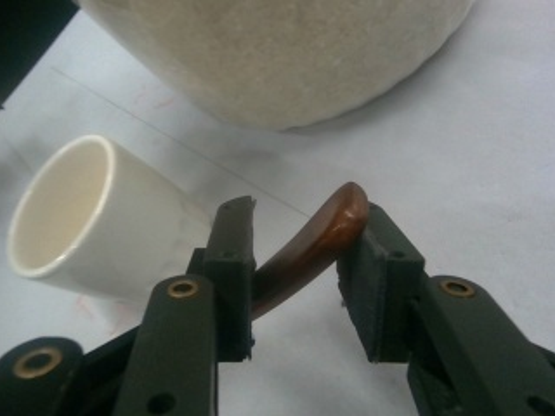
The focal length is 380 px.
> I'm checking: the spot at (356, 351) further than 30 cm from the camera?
no
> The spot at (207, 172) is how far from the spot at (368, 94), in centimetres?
~10.2 cm
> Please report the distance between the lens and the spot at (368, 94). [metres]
~0.159 m
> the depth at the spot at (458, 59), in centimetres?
~16.7 cm
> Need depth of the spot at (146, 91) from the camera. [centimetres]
~29.4 cm
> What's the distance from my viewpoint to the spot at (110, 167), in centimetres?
~13.8 cm
